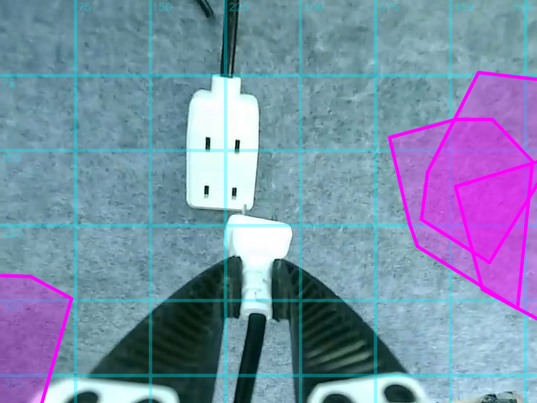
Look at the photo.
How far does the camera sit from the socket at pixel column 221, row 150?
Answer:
Roughly 0.158 m
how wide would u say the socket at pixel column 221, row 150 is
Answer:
Roughly 0.030 m
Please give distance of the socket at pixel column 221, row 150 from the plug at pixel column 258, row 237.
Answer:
Roughly 0.043 m
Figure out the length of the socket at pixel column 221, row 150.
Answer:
Roughly 0.056 m
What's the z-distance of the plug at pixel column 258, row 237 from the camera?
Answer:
Roughly 0.139 m
